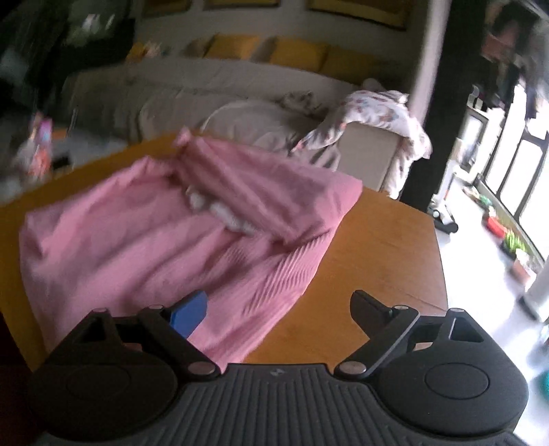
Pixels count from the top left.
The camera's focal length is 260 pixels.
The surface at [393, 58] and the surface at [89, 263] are 1.86 m apart.
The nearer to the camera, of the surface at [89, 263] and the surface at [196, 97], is the surface at [89, 263].
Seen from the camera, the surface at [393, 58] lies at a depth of 1.27 m.
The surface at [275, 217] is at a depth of 0.27 m.
